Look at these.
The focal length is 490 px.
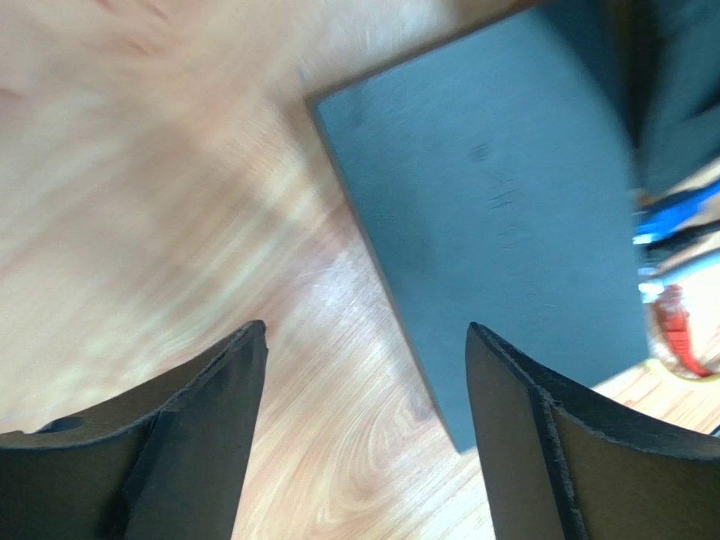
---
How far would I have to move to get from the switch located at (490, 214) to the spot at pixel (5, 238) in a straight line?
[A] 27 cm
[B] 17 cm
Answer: [B] 17 cm
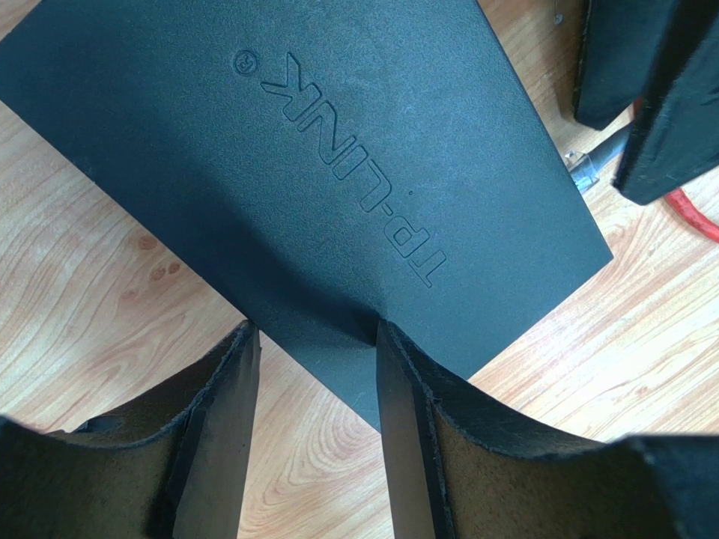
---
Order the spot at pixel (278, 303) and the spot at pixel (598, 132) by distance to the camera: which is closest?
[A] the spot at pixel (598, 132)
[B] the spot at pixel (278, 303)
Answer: [B] the spot at pixel (278, 303)
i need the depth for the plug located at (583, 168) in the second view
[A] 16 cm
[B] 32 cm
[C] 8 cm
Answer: [A] 16 cm
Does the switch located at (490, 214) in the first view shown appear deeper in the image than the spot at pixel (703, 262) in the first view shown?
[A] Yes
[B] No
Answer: [B] No
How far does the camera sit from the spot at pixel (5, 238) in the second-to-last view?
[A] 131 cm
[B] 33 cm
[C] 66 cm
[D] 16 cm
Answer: [D] 16 cm
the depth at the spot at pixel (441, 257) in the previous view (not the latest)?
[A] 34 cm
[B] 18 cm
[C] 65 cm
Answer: [B] 18 cm
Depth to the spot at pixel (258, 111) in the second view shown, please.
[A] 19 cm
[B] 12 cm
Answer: [B] 12 cm
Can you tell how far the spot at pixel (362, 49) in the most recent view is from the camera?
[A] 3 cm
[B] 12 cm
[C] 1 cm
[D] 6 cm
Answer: [B] 12 cm
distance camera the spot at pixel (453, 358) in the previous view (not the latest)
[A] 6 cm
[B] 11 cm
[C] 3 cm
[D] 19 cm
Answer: [D] 19 cm
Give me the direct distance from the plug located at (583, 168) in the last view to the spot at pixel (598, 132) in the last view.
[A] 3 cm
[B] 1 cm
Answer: [A] 3 cm
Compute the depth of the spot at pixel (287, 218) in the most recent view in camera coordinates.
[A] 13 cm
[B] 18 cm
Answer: [A] 13 cm
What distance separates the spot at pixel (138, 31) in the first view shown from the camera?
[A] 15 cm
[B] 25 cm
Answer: [A] 15 cm
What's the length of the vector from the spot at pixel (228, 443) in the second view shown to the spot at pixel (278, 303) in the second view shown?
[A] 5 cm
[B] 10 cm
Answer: [A] 5 cm
